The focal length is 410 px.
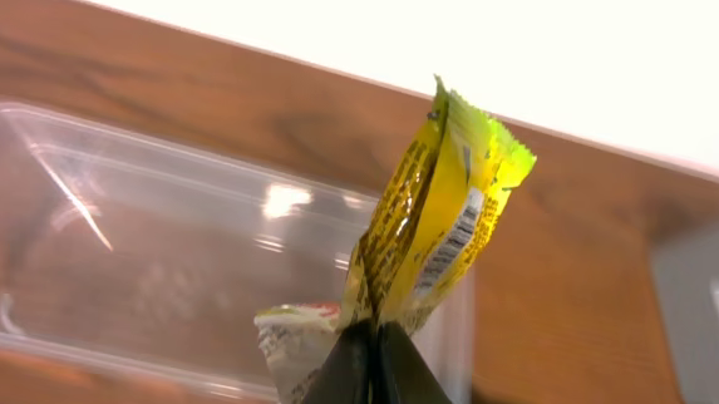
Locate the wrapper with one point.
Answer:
(441, 211)

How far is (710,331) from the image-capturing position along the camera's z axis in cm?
35.4

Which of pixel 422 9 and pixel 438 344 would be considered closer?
pixel 438 344

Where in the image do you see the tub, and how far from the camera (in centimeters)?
(158, 249), 32.9 centimeters

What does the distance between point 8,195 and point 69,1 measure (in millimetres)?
234

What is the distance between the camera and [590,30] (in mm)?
380

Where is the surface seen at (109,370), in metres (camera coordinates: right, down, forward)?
(-0.171, 0.116, 0.283)

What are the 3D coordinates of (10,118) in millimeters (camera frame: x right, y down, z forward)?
(-297, -71, 355)

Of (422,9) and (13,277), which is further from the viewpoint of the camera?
(422,9)

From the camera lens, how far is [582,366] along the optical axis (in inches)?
14.15

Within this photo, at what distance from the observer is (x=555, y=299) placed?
0.387 metres

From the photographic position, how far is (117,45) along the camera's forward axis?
420 mm

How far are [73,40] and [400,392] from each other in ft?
1.613

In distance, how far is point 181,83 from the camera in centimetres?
41.5

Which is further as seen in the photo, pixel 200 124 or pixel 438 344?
pixel 200 124

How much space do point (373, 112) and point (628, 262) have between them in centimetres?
32.1

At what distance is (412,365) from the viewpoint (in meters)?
0.071

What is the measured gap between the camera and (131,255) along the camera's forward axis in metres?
0.322

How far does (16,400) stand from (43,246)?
106 millimetres
